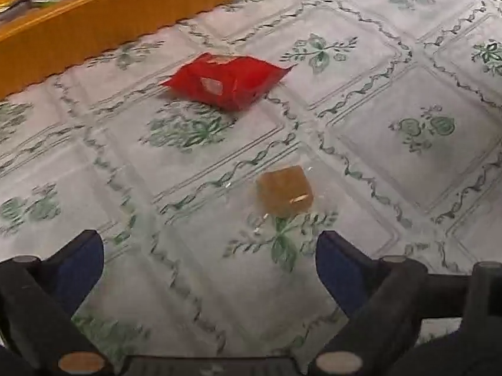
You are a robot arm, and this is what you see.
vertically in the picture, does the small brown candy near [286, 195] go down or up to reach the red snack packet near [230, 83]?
Up.
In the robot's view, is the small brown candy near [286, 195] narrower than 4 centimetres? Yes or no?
Yes.
